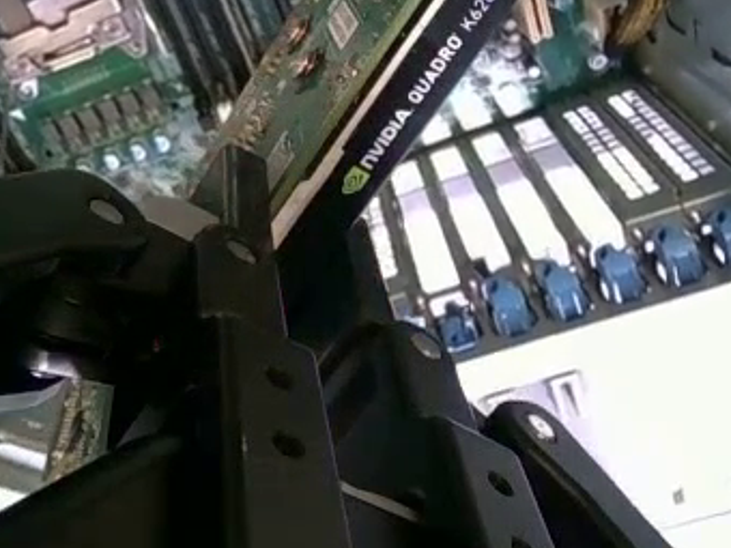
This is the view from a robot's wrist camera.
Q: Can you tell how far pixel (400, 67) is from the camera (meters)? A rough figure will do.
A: approximately 0.14 meters
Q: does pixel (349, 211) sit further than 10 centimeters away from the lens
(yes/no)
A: yes
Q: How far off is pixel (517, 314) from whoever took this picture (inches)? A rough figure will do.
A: approximately 12 inches
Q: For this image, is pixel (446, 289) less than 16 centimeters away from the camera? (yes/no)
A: no
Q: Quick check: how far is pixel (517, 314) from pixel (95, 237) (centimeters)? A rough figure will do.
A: approximately 23 centimeters
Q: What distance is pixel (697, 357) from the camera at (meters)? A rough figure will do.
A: approximately 0.53 meters
